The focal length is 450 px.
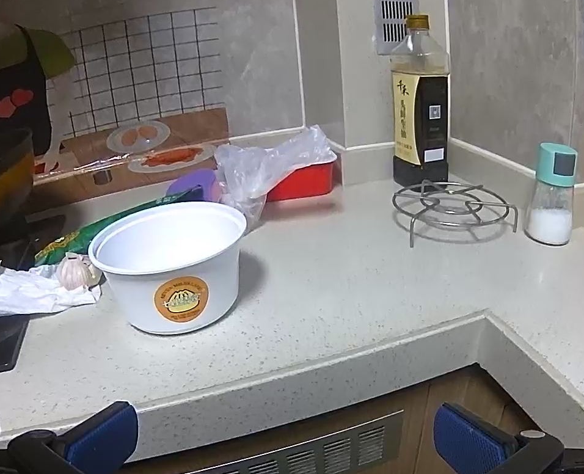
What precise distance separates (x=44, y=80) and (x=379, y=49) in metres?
0.568

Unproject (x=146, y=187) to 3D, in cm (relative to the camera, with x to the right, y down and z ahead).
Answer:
(-26.3, -9.4, 79.5)

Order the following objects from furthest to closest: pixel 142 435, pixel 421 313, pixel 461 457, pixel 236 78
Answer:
pixel 236 78 > pixel 421 313 > pixel 142 435 > pixel 461 457

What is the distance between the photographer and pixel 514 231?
1.756 ft

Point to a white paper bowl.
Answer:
[173,262]

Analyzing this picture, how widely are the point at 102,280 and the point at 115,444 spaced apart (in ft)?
1.413

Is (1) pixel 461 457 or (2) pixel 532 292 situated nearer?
(1) pixel 461 457

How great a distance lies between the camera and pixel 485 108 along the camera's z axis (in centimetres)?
64.6

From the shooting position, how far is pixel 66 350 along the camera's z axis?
1.253ft

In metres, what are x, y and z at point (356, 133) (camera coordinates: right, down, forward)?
(0.102, -0.167, 0.706)

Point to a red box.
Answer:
(304,180)

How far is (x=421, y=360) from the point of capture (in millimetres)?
371

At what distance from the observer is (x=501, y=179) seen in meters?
0.634

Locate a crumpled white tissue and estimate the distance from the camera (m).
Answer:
(29, 293), 0.441 m

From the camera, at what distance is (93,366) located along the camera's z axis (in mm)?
359

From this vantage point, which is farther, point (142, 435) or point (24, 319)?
point (24, 319)

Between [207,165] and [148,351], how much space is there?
0.515 m

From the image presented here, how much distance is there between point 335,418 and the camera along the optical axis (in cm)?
39.4

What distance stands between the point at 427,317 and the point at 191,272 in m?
0.211

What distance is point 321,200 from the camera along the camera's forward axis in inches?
26.50
